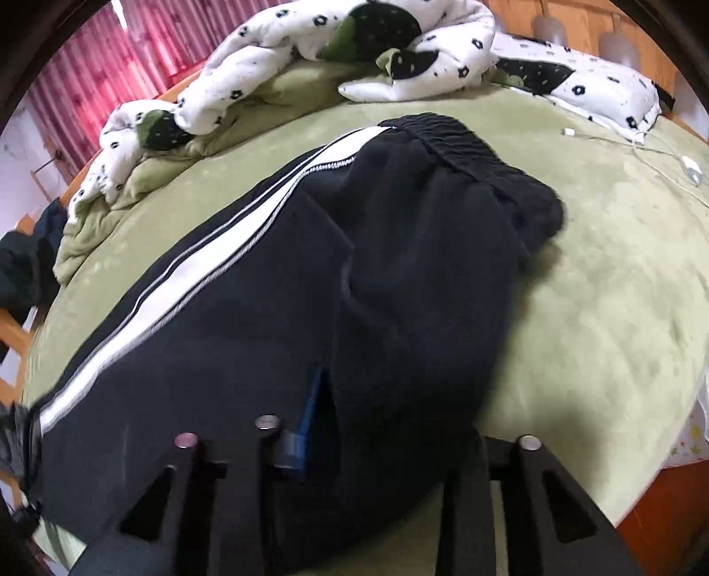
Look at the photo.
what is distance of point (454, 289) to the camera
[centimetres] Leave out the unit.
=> 10.9
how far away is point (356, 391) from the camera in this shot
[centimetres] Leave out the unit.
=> 10.0
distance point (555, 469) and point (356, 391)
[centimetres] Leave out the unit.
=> 7.6
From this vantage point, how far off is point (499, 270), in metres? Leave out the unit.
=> 0.107
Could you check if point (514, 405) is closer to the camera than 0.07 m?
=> no
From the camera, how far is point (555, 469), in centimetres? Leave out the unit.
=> 5.3
